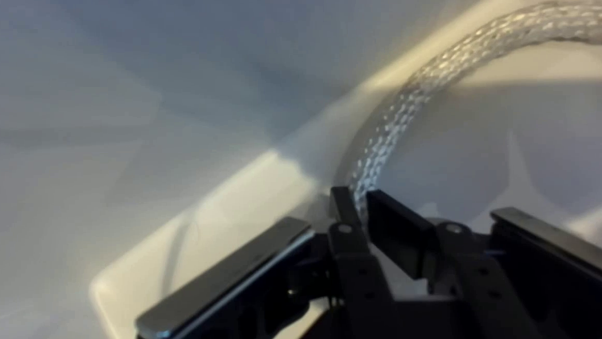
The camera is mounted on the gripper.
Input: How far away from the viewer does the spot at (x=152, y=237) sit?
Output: About 201 millimetres.
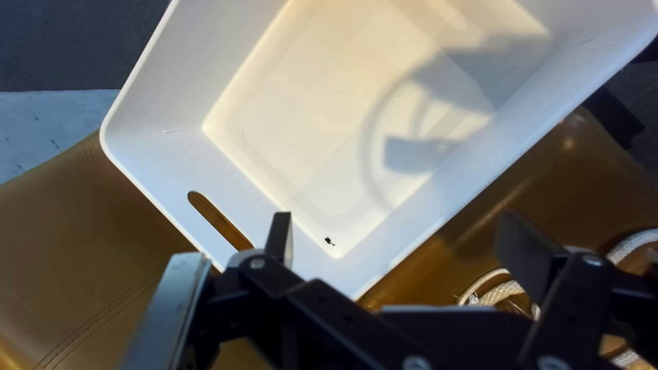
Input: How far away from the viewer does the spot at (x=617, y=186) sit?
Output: About 429 millimetres.
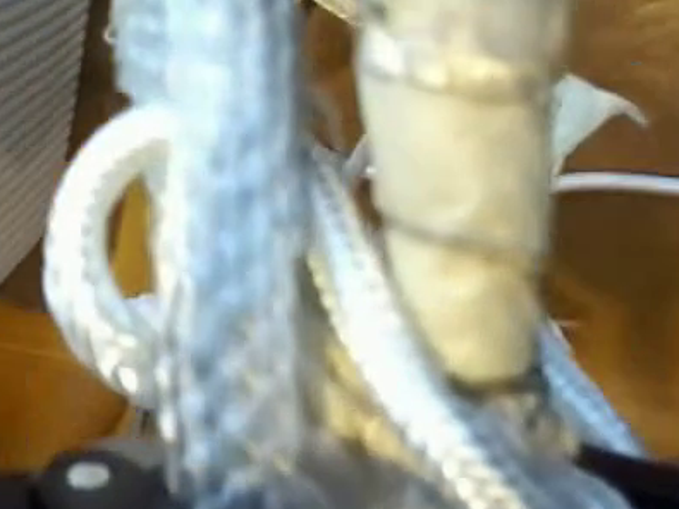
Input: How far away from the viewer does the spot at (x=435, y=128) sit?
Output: About 136 millimetres.
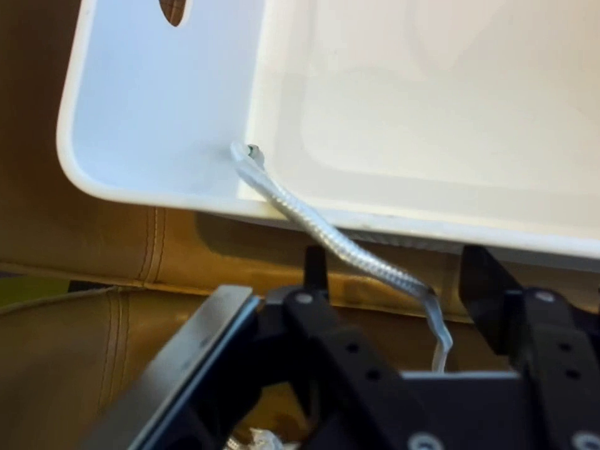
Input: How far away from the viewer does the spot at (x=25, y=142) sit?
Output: About 233 millimetres.
